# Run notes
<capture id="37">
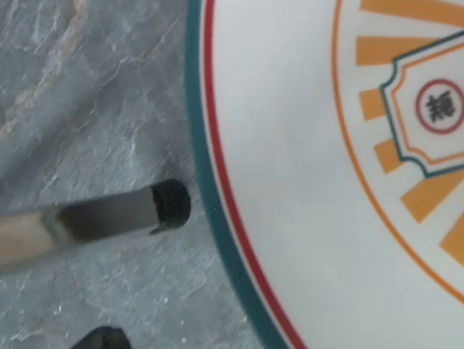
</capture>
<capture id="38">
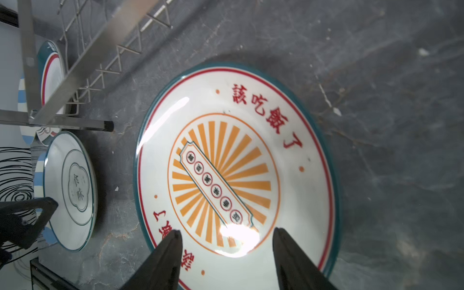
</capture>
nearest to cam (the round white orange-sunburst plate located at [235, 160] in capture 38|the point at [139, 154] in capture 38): round white orange-sunburst plate located at [235, 160] in capture 38
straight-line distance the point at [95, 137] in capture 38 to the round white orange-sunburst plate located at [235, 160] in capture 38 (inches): 11.0
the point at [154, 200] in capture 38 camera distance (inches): 7.2
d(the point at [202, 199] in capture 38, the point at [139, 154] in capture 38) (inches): 3.5
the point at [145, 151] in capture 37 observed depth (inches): 6.9
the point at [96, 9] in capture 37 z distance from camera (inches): 7.3
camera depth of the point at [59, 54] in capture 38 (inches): 11.3
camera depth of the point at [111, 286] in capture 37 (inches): 7.7
